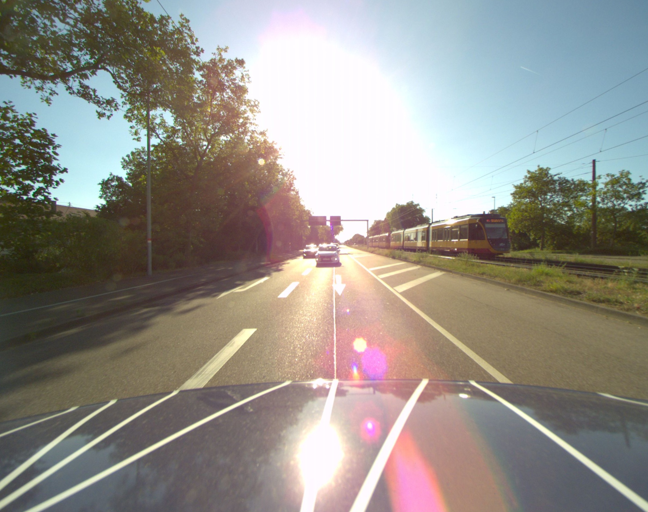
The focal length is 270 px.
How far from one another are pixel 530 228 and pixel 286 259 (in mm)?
40513

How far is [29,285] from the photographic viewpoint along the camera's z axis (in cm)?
836

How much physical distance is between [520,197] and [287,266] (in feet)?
130

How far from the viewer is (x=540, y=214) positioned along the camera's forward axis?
124 feet

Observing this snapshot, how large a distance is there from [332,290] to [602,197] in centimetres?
3703

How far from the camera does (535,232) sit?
41.6 meters

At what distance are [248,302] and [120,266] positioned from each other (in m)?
8.73

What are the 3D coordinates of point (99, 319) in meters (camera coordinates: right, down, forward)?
(-5.01, 1.41, 6.25)

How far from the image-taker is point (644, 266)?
12.5 metres

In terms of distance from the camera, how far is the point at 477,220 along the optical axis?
20466mm

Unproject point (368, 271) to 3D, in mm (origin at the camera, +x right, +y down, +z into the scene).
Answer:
(2612, 873, 15155)

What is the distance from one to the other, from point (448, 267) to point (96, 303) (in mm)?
13898

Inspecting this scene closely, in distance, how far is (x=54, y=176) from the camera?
8901 millimetres

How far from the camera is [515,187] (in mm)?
42496

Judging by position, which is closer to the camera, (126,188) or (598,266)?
(598,266)

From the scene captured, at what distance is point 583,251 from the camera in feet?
104

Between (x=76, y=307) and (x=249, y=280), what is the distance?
6.45 m

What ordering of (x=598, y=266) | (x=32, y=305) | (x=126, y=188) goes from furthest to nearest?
(x=126, y=188), (x=598, y=266), (x=32, y=305)

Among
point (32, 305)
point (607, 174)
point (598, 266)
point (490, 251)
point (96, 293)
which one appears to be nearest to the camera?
point (32, 305)

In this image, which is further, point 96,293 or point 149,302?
point 96,293

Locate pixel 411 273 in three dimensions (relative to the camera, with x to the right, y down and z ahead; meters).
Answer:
(4.55, 0.90, 13.51)

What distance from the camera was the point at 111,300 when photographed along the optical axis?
814 cm

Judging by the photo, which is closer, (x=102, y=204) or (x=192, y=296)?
(x=192, y=296)
